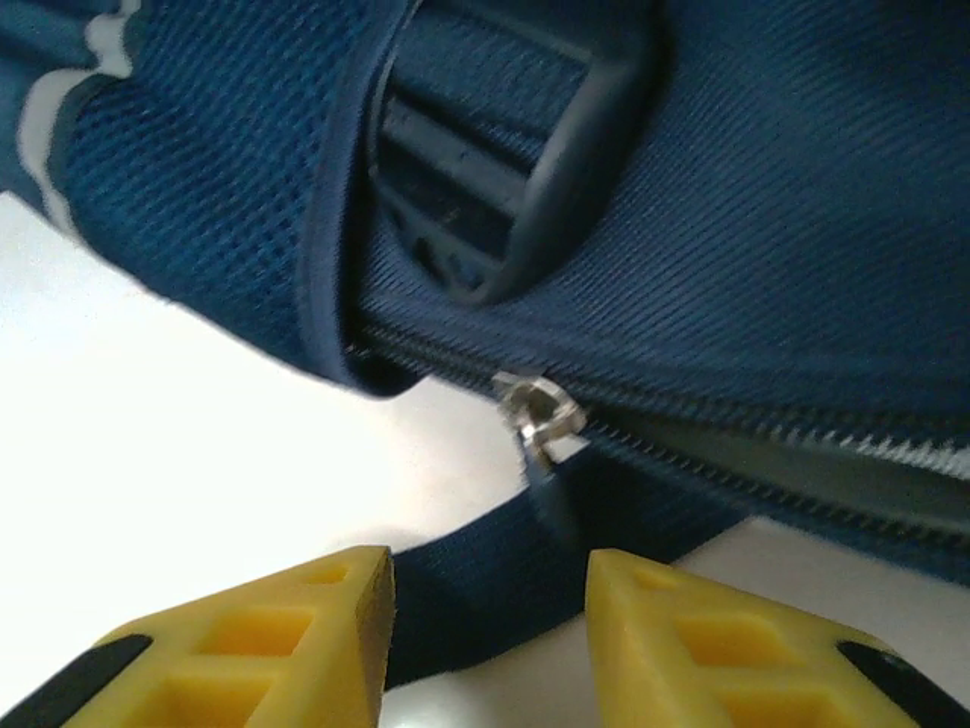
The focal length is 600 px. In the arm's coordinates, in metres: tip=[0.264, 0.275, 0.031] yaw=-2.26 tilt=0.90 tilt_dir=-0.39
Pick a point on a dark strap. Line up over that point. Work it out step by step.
Dark strap: pixel (485, 584)
Going straight down, the gripper lands at: (516, 580)
Gap right in the picture ~ -0.006 m
Gap up in the picture ~ -0.001 m
Picture right, in the arm's axes = (cos(yaw), sin(yaw)) = (cos(-2.26), sin(-2.26)) = (-0.636, -0.772)
Picture up, in the arm's axes = (-sin(yaw), cos(yaw)) = (0.772, -0.636)
Move = gap right * picture right + gap up * picture up = -0.006 * (-0.636, -0.772) + (-0.001) * (0.772, -0.636) = (0.003, 0.005) m
Goal = tip + move = (0.264, 0.275) + (0.003, 0.005) = (0.267, 0.280) m
Distance to move = sqrt(0.003**2 + 0.005**2) = 0.006 m
Already lined up (within 0.02 m)? 0.006 < 0.02, so yes
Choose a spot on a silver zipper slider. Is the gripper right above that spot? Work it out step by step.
Silver zipper slider: pixel (538, 413)
Going straight down, the gripper lands at: (516, 580)
Gap right in the picture ~ 0.014 m
Gap up in the picture ~ 0.019 m
Picture right, in the arm's axes = (cos(yaw), sin(yaw)) = (cos(-2.26), sin(-2.26)) = (-0.636, -0.772)
Picture up, in the arm's axes = (-sin(yaw), cos(yaw)) = (0.772, -0.636)
Move = gap right * picture right + gap up * picture up = 0.014 * (-0.636, -0.772) + 0.019 * (0.772, -0.636) = (0.006, -0.023) m
Goal = tip + move = (0.264, 0.275) + (0.006, -0.023) = (0.270, 0.252) m
Distance to move = sqrt(0.006**2 + (-0.023)**2) = 0.024 m
Lined up (within 0.02 m)? 0.024 >= 0.02, so no
